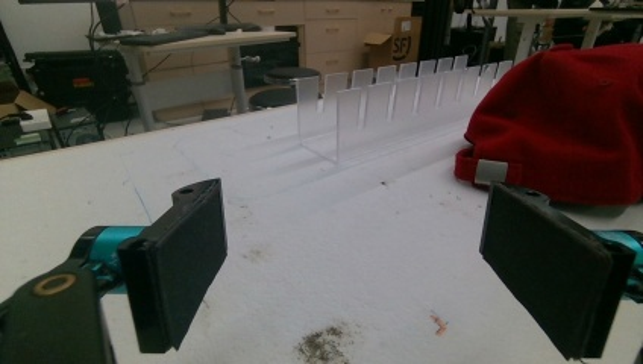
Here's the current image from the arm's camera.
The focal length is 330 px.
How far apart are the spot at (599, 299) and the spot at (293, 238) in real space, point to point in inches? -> Approximately 7.1 inches
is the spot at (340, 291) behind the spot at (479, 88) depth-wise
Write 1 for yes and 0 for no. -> 0
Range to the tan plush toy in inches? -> Tan plush toy not found
